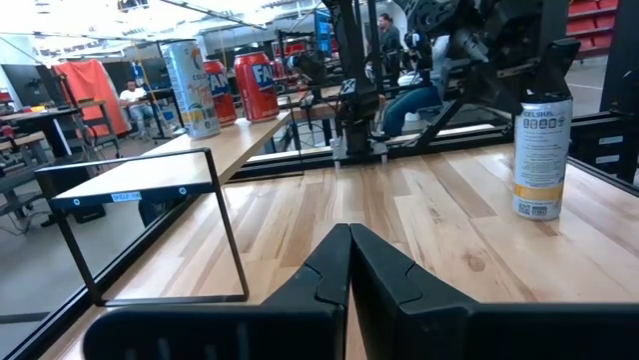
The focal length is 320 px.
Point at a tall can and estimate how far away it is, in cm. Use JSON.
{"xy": [544, 120], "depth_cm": 37.3}
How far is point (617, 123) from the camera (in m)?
0.689
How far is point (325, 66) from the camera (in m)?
1.864
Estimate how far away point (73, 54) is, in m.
3.788
